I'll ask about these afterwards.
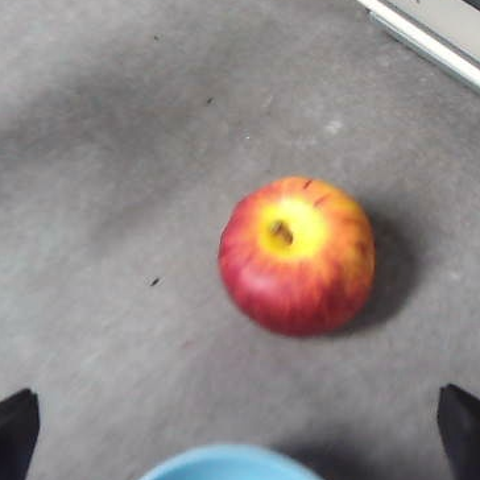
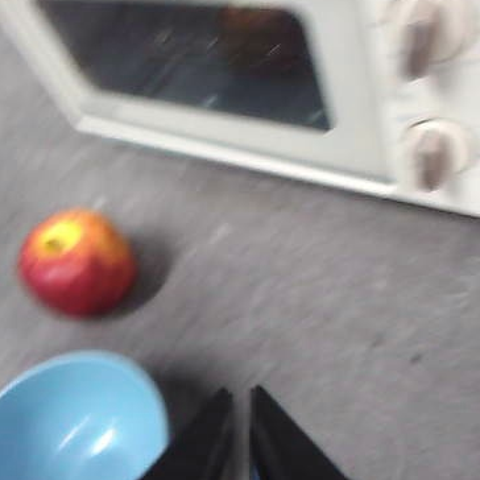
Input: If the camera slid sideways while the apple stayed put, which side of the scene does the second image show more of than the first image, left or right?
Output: Right
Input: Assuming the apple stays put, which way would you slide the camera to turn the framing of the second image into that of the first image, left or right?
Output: Left
